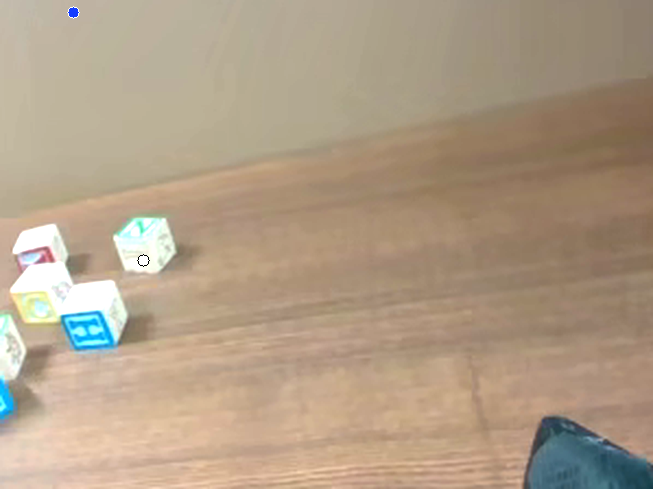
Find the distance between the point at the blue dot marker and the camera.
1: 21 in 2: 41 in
1

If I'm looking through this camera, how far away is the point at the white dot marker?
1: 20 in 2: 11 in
1

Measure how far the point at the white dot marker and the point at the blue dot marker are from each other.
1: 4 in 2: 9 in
2

